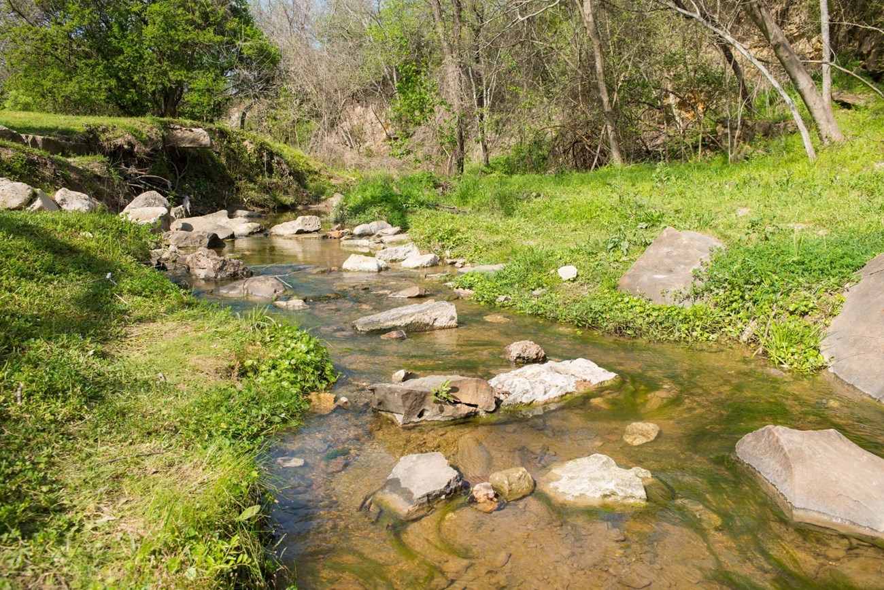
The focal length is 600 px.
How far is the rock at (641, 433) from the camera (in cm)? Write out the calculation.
Edges: (624, 433), (658, 433)
Actual span ≈ 26.0 cm
Span in the image = 658 − 624 = 34 px
Depth = focal length × actual span / span in the image = 600 × 26.0 / 34 = 458.8 cm
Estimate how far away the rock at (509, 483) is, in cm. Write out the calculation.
Edges: (494, 489), (532, 477)
Actual span ≈ 25.1 cm
Span in the image = √((532 − 494)² + (489 − 477)²) = 40 px
Depth = focal length × actual span / span in the image = 600 × 25.1 / 40 = 376.5 cm
